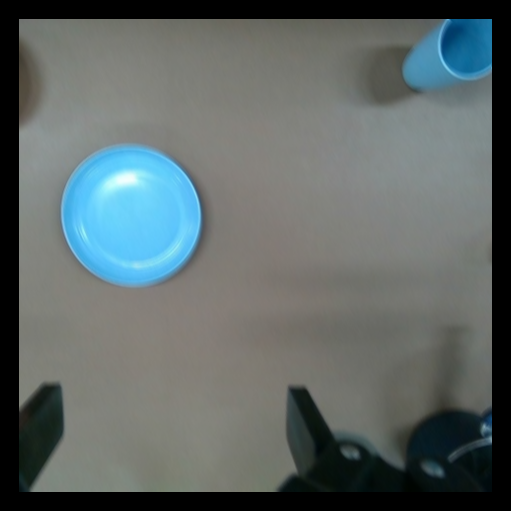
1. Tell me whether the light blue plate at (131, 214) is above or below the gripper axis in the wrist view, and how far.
Relative to where the jaws point in the wrist view, the light blue plate at (131, 214) is 7.5cm up.
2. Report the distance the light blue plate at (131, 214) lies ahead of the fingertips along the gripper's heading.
Moving straight along its axis, the tool tip reaches the level of the light blue plate at (131, 214) after 40.9cm.
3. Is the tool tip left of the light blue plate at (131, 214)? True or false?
false
